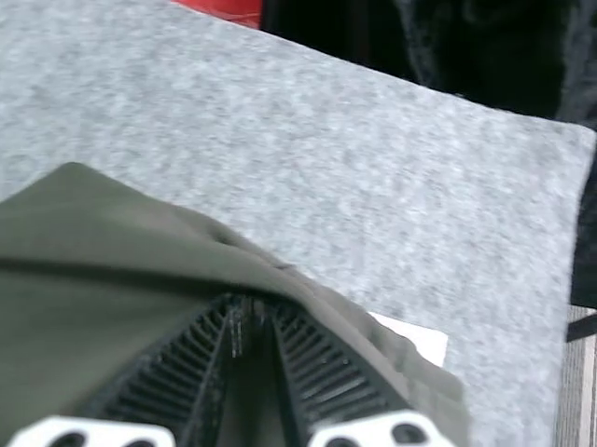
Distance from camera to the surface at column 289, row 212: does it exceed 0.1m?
Yes
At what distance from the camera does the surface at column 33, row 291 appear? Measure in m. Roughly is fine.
Roughly 0.15m
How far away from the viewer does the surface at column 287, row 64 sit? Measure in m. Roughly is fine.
Roughly 0.22m
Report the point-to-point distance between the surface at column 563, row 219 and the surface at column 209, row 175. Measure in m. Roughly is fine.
Roughly 0.17m
